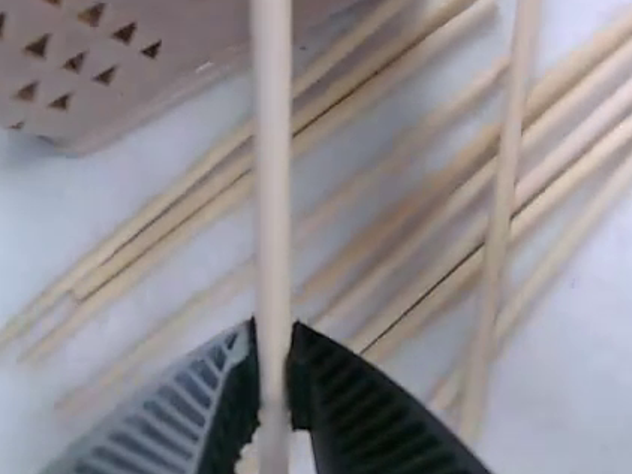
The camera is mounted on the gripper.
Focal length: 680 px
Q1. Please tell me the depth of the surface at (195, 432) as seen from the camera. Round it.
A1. 0.10 m

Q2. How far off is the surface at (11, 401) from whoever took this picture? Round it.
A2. 0.22 m

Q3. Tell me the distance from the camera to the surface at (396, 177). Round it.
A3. 0.19 m

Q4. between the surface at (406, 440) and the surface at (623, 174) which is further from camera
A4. the surface at (623, 174)

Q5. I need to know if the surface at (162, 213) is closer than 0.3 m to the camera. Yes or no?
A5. yes

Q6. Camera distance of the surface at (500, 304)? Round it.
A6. 0.20 m

